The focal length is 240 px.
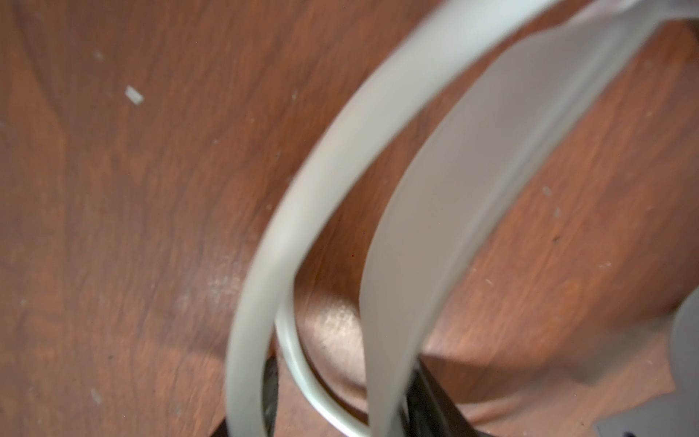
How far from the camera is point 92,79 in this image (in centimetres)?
6.1

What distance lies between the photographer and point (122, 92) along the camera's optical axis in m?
0.06

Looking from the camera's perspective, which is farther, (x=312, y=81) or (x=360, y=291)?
(x=360, y=291)

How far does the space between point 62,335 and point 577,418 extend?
9.32 inches

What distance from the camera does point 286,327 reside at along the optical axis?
0.09 meters

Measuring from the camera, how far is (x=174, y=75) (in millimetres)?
63

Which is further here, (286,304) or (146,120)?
(286,304)

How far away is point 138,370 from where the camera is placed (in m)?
0.09

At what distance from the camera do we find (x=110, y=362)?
89 millimetres

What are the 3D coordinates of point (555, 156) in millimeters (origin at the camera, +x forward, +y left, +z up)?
(82, -70, 21)

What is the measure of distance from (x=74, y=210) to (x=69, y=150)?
0.02m

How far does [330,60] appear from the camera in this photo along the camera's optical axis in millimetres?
66

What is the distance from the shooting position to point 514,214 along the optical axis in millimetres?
87

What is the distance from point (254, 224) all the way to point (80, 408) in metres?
0.10

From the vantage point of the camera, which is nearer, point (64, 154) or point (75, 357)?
point (64, 154)

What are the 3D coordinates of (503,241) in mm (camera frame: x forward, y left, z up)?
(91, -59, -6)

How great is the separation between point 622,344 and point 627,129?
0.10 metres

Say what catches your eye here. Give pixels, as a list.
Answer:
- broad white headband [435,227]
